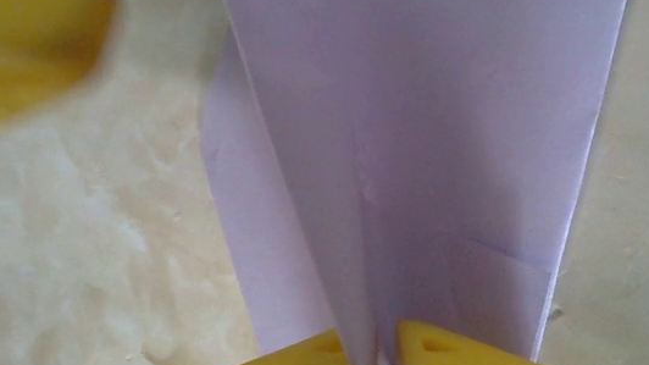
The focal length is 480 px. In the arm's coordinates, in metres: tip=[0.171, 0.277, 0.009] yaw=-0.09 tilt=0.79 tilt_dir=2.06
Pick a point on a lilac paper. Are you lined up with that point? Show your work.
Lilac paper: at (426, 15)
Going straight down, the gripper lands at: (397, 343)
Gap right in the picture ≈ 0.008 m
Gap up in the picture ≈ 0.068 m
Picture right, in the arm's axes = (cos(yaw), sin(yaw)) = (cos(-0.09), sin(-0.09)) = (0.996, -0.090)
Picture up, in the arm's axes = (-sin(yaw), cos(yaw)) = (0.090, 0.996)
Move = gap right × picture right + gap up × picture up = 0.008 × (0.996, -0.090) + 0.068 × (0.090, 0.996) = (0.014, 0.067) m
Goal = tip + move = (0.171, 0.277) + (0.014, 0.067) = (0.185, 0.344) m
Length of the move = √(0.014² + 0.067²) = 0.068 m
Lined up (within 0.02 m)? 0.068 ≥ 0.02, so no
